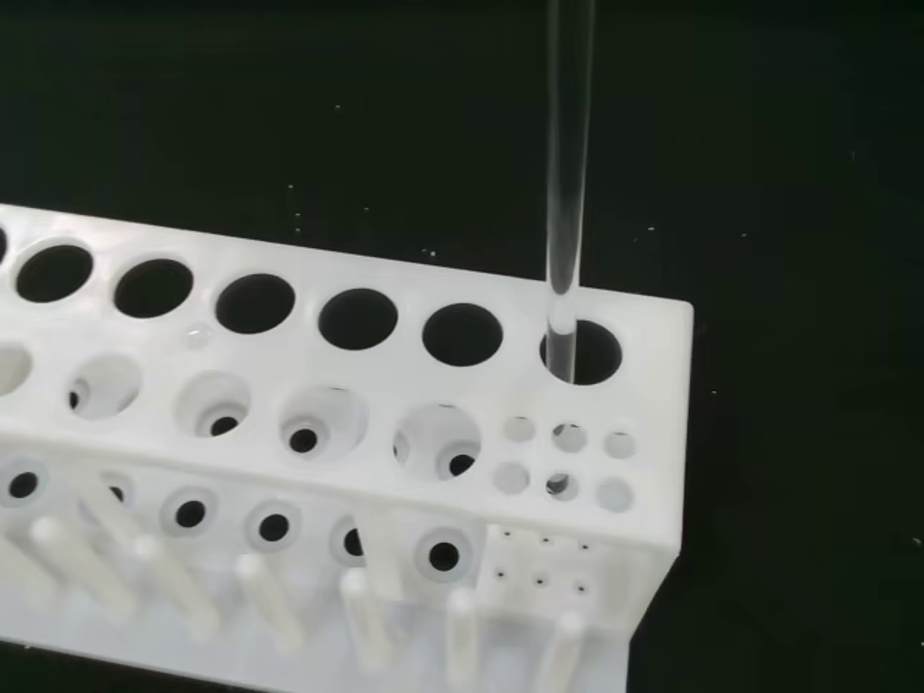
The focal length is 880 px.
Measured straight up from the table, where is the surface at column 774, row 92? approx. 0.0 cm
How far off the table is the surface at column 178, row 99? approx. 0.0 cm
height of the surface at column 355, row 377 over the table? approx. 8.8 cm
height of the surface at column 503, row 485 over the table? approx. 8.7 cm
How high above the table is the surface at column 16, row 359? approx. 8.4 cm
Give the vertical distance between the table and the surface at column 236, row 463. approx. 8.8 cm
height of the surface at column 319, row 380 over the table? approx. 8.8 cm
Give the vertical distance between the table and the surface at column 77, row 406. approx. 8.1 cm
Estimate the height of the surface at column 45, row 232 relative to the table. approx. 8.7 cm
